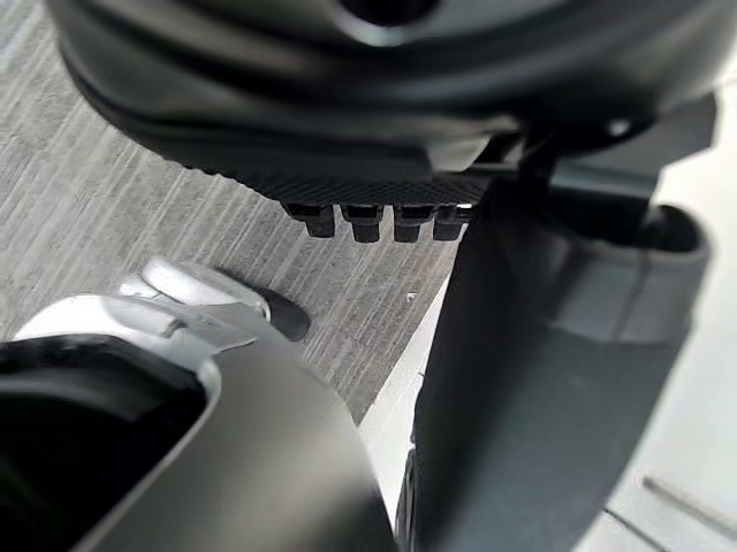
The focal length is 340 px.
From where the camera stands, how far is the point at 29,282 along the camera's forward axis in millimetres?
482

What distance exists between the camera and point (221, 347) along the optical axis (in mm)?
93

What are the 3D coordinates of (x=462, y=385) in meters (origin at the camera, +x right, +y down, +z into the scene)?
(0.014, 0.017, 0.062)

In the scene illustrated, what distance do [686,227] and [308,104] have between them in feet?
0.183

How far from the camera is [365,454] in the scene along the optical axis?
0.301 ft

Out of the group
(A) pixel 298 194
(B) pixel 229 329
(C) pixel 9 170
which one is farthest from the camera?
(C) pixel 9 170

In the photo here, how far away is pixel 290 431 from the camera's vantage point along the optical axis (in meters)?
0.079

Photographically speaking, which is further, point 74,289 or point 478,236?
point 74,289

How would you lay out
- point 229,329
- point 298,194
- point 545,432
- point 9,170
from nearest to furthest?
1. point 545,432
2. point 298,194
3. point 229,329
4. point 9,170

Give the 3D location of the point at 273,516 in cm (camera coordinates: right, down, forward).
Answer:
(-2.1, 4.2, 6.4)

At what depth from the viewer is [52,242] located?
487 mm

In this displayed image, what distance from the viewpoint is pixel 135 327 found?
0.340 ft

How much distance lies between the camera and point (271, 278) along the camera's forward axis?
1.884 feet

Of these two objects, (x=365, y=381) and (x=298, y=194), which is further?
(x=365, y=381)

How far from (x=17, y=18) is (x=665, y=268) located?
0.776m

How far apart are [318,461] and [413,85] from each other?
75mm

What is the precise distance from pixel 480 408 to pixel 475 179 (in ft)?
0.139

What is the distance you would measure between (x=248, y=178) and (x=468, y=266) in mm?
49

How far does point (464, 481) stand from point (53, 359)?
90 mm

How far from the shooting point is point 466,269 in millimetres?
65

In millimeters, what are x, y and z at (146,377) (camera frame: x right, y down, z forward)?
(-55, 20, 80)

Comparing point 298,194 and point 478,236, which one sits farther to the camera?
point 298,194

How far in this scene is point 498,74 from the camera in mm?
43
